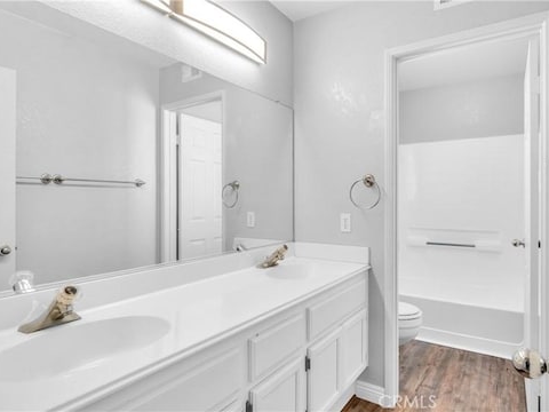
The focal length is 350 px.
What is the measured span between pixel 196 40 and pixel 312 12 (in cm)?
93

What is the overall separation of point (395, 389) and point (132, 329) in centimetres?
160

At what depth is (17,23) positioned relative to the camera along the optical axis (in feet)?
3.90

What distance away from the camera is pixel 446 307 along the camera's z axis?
9.29 feet

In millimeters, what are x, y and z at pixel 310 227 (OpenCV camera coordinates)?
(251, 143, 2334)

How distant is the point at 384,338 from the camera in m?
2.03

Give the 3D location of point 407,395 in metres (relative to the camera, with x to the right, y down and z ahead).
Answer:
(0.83, 1.17, 2.08)

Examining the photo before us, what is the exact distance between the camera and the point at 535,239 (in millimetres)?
1637

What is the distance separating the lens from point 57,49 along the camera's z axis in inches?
50.3

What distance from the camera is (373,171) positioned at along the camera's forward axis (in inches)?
81.2

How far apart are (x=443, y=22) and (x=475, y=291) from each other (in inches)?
96.0

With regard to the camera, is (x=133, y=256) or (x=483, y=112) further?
(x=483, y=112)

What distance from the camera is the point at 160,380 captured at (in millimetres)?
900

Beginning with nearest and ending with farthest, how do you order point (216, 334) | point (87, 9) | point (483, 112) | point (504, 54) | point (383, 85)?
point (216, 334), point (87, 9), point (383, 85), point (504, 54), point (483, 112)

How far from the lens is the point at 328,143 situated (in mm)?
2250

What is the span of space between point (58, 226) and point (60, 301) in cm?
30

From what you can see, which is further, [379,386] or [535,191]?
[379,386]

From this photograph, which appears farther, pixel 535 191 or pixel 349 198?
pixel 349 198

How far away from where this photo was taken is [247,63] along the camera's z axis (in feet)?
6.84

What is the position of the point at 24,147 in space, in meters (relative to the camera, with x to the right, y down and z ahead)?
(-0.80, -0.19, 1.20)

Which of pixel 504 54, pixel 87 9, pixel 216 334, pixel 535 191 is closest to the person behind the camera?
pixel 216 334

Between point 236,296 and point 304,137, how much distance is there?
4.25 ft

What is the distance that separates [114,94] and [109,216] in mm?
489
